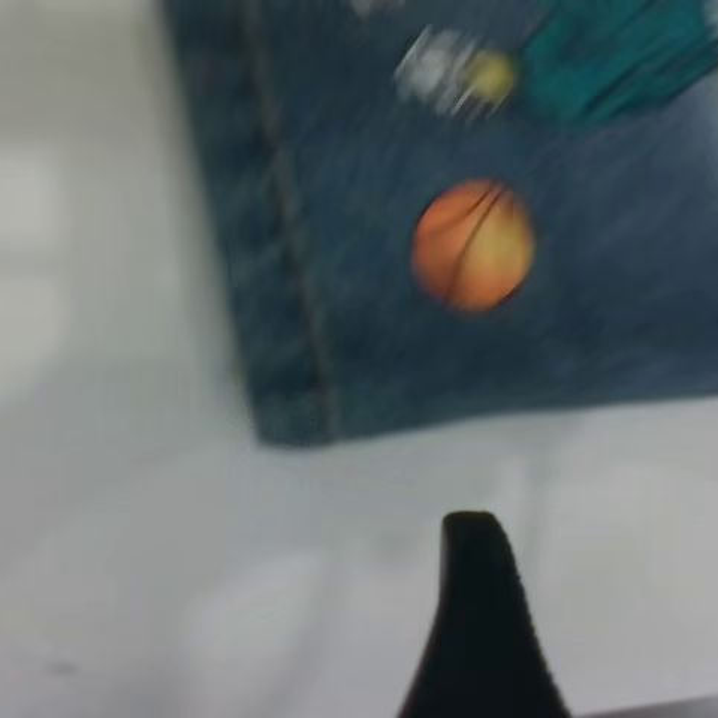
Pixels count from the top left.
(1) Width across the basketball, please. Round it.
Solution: Roughly 1 inch
